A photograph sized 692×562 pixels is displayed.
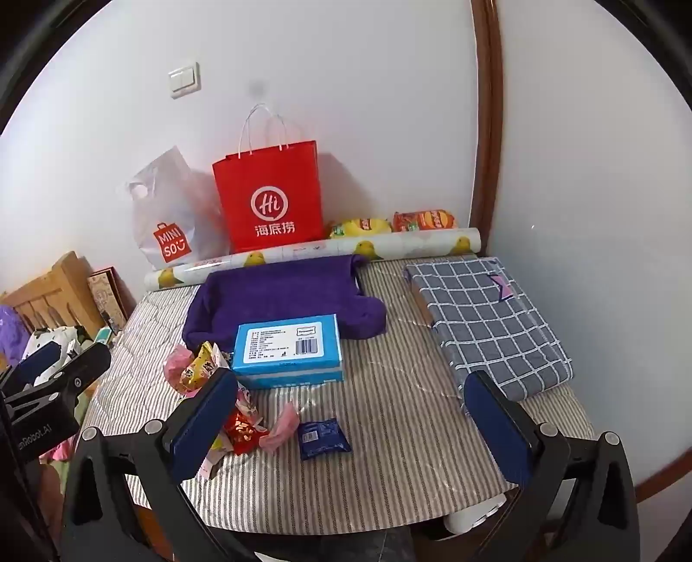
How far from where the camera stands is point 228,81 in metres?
0.448

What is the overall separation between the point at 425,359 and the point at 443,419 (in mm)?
109

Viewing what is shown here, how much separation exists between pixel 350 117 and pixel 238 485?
76.3 cm

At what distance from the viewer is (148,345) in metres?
0.436

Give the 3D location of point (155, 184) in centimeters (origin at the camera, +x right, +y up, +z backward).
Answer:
(-41.8, 23.4, -42.0)

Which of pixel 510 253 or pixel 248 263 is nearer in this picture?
pixel 248 263

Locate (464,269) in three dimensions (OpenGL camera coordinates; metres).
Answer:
(0.242, 0.054, -0.535)

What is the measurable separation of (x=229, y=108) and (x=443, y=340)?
703 millimetres

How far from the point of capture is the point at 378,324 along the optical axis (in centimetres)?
44.1

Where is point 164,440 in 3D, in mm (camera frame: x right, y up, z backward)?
(-58, -45, -58)

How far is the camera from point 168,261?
55.6 centimetres

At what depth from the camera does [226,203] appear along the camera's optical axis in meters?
0.533

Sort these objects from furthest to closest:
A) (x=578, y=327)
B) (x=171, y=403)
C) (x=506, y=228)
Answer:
1. (x=506, y=228)
2. (x=578, y=327)
3. (x=171, y=403)

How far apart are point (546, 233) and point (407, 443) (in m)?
0.544

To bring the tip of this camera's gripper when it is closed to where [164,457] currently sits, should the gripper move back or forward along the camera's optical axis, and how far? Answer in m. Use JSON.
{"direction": "back", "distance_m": 0.075}

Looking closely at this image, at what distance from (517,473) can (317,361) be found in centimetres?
30.4

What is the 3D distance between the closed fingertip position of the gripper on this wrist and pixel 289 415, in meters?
0.209

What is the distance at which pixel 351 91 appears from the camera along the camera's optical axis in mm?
519

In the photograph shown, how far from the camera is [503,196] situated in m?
0.632

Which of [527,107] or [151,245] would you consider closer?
[527,107]

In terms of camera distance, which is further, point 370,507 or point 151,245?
point 151,245

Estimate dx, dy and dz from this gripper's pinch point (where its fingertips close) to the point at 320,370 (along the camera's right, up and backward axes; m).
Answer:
(-0.043, -0.068, -0.227)

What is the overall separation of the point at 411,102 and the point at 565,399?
0.736 m

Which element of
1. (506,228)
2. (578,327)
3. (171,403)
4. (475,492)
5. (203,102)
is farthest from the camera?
(506,228)

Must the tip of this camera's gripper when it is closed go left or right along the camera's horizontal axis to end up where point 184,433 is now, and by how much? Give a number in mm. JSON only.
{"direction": "left", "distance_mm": 54}

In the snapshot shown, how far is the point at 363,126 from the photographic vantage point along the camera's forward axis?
0.580m

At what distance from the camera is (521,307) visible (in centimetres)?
44.3
